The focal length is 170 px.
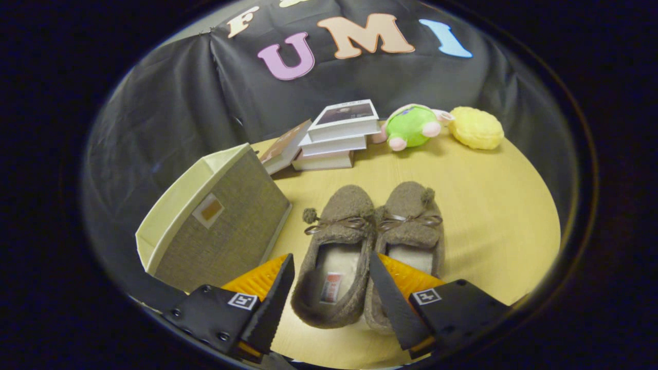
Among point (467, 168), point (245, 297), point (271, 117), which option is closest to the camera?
point (245, 297)

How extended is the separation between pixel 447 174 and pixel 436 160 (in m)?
0.06

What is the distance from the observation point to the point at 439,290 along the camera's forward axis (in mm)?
62

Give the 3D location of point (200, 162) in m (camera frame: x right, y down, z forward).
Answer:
(-0.314, -0.078, 0.303)

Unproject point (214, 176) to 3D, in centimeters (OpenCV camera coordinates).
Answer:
(-15.1, -2.3, 17.6)

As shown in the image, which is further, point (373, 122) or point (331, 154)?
point (331, 154)

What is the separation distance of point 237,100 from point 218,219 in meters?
0.97

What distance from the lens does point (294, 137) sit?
43.9 cm

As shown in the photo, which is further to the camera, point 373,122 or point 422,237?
point 373,122

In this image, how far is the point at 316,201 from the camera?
13.52 inches

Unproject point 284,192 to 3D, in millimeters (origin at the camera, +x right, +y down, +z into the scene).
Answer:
(-117, 4, 395)

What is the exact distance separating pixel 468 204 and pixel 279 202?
1.156 ft

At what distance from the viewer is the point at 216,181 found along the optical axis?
0.18 meters

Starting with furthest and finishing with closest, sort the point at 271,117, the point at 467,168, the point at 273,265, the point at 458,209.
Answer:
the point at 271,117 → the point at 467,168 → the point at 458,209 → the point at 273,265

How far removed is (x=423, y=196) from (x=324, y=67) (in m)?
0.79

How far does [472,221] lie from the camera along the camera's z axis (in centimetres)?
20.3

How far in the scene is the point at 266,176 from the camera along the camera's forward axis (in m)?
0.28

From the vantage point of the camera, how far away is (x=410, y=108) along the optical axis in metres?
0.34

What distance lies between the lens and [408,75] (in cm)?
50.1

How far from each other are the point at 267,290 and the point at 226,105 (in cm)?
114.2

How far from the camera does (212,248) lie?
0.541 feet

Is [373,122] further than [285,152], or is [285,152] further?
[285,152]

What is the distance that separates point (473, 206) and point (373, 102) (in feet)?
2.22
